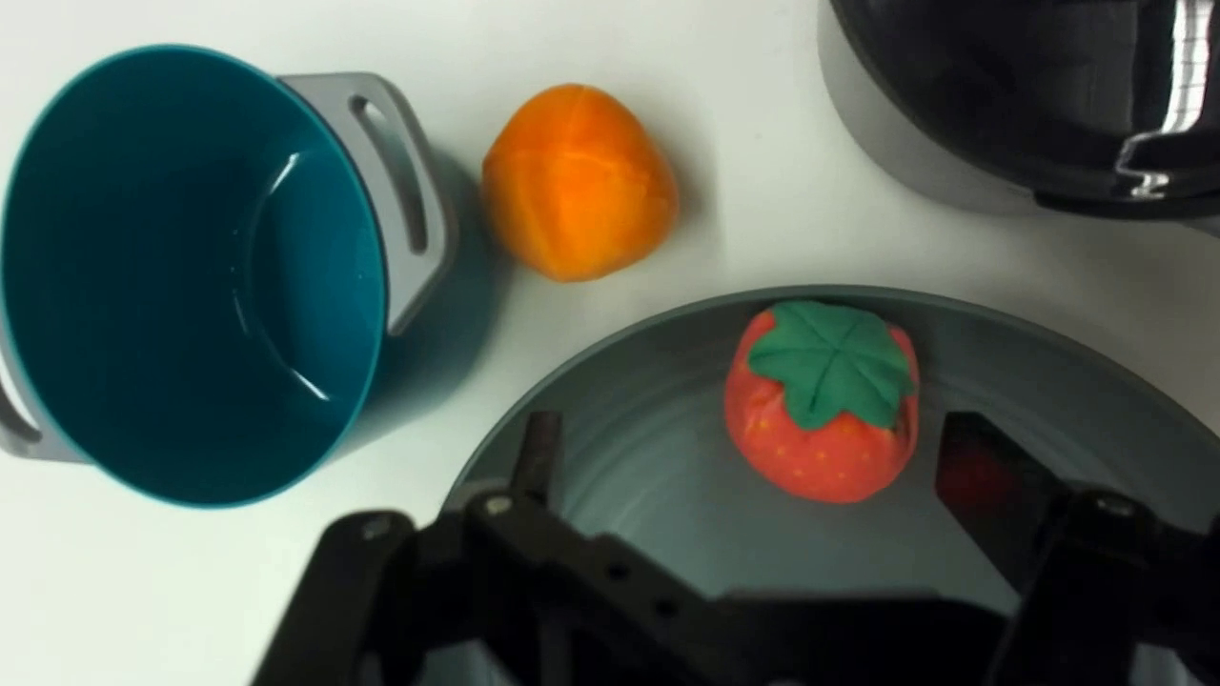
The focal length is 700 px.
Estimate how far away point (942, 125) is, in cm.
12.2
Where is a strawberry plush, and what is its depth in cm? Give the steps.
Location: (823, 374)
Endpoints: (806, 498), (839, 306)
Size in pixels = sqrt((839 - 806)^2 + (498 - 306)^2) = 195 px
True size: about 4.9 cm
Depth = focal length * true size / size in pixels = 700 * 4.9 / 195 = 17.6 cm
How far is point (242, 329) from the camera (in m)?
0.254
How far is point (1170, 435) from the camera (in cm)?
16.7
